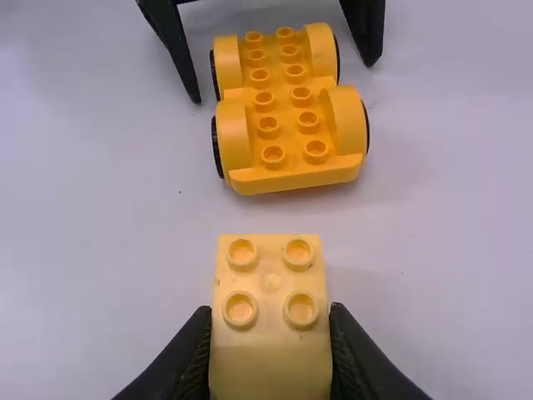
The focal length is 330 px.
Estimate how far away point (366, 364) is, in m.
0.061
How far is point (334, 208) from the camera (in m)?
0.135
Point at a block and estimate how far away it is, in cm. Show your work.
Position in the image: (289, 129)
Endpoints: (214, 118), (360, 98)
Apparent span = √((360 − 214)² + (118 − 98)²) = 147 px
Physical span ≈ 5.6 cm
Distance from the camera = focal length × physical span / apparent span = 330 × 5.6 / 147 = 12.6 cm
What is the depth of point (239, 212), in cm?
13.8
